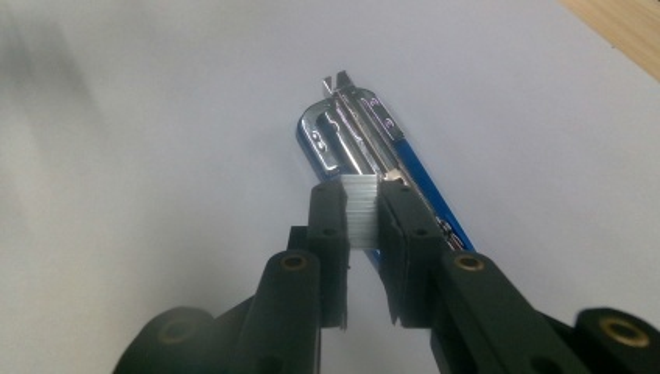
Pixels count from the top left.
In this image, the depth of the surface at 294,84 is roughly 24.2 cm.
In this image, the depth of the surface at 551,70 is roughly 24.1 cm.
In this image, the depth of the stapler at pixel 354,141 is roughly 18.9 cm.
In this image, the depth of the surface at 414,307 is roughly 7.5 cm.
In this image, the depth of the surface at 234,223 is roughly 20.1 cm.
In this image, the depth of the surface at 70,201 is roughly 21.0 cm.
